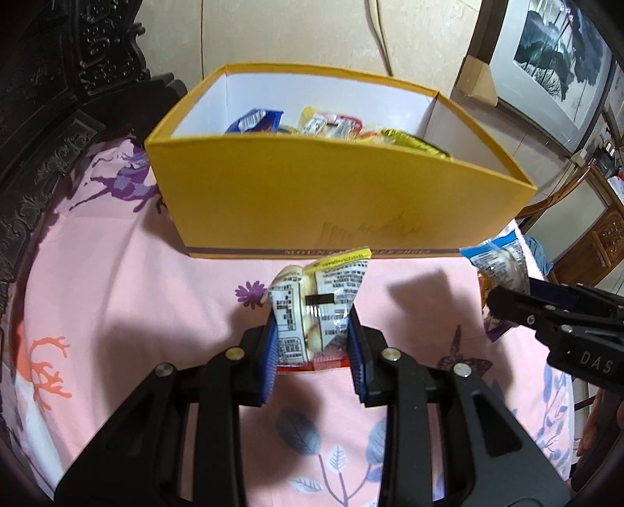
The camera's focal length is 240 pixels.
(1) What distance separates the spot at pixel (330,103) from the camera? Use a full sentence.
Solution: From the viewpoint of this photo, the spot at pixel (330,103) is 299 millimeters away.
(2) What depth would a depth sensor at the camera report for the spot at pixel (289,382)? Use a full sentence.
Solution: Relative to the camera, the spot at pixel (289,382) sits at a depth of 152 millimeters.
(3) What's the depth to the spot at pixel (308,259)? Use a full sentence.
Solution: The estimated depth of the spot at pixel (308,259) from the camera is 214 millimeters.
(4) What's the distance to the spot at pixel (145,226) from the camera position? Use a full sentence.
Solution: From the lens, the spot at pixel (145,226) is about 207 millimeters away.
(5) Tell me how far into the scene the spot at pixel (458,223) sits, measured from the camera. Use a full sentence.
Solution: From the lens, the spot at pixel (458,223) is about 186 millimeters away.
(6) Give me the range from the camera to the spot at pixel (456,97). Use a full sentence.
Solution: The spot at pixel (456,97) appears at a camera distance of 357 millimeters.
